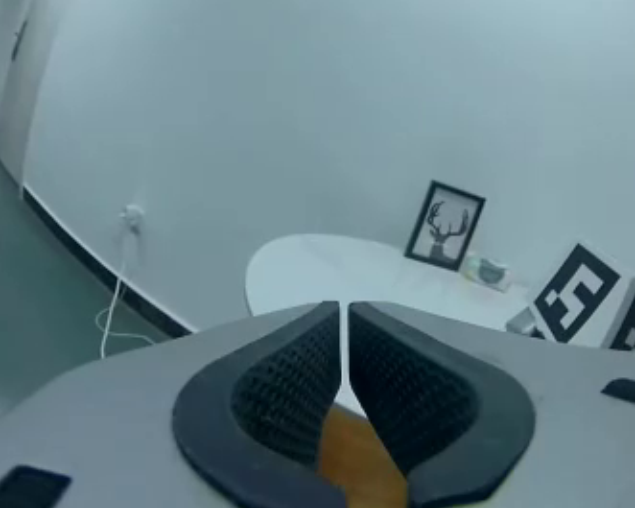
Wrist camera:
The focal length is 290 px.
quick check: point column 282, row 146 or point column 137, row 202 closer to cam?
point column 282, row 146
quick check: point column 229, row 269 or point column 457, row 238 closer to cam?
point column 457, row 238
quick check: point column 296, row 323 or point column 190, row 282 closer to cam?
point column 296, row 323
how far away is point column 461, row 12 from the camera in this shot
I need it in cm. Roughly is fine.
58
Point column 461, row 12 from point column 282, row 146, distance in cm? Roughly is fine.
69
